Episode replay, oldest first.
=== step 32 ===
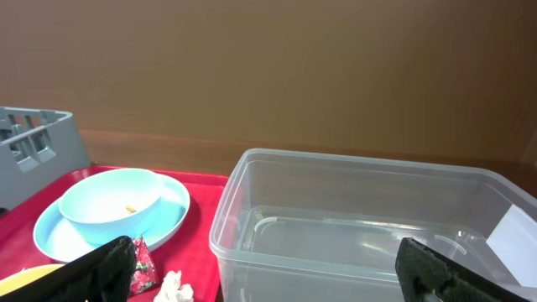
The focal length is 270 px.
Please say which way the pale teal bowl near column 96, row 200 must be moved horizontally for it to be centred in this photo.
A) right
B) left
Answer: A
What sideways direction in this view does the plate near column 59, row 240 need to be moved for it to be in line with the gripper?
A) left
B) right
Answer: B
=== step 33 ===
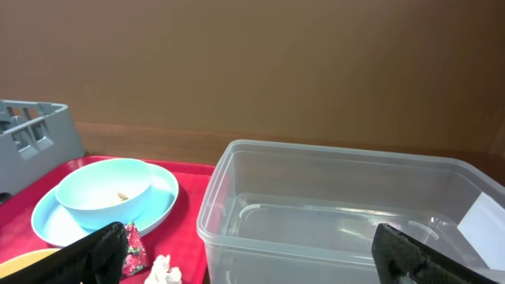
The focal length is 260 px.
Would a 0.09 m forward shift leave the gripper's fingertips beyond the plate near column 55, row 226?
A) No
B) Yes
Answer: A
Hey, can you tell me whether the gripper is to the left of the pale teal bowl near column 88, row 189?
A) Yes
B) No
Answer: B
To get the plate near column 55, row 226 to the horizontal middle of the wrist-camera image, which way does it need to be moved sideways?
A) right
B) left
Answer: A
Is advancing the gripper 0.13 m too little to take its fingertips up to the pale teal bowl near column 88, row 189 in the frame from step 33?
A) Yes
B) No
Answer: A
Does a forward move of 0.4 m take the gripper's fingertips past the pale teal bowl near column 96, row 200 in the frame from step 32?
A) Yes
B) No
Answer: A
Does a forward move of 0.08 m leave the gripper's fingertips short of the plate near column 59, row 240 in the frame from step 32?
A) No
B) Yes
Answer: B
